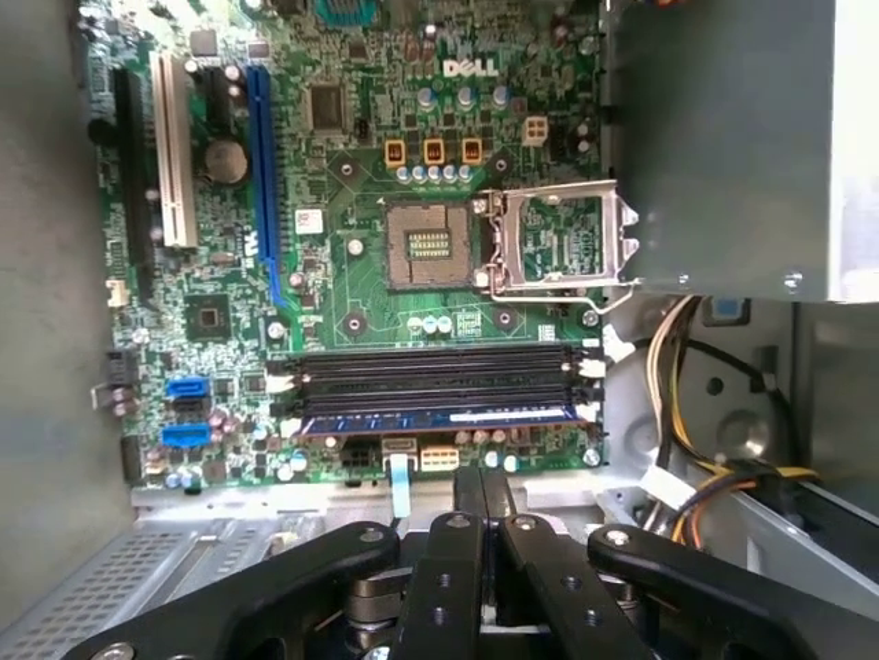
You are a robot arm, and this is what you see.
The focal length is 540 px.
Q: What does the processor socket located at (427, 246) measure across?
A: ~4.1 centimetres
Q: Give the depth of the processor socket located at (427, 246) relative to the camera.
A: ~26.8 centimetres
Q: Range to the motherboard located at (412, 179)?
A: ~26.4 centimetres
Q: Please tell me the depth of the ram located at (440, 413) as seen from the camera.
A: ~26.5 centimetres
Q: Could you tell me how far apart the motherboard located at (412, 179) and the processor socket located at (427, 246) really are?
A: ~3.3 centimetres
